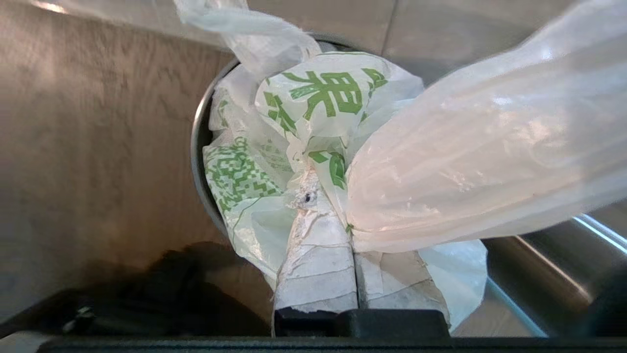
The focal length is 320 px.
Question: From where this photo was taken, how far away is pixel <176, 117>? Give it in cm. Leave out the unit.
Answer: 55.2

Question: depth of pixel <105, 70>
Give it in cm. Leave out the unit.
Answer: 53.1

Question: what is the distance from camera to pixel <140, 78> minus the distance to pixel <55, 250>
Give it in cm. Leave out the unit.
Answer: -9.3

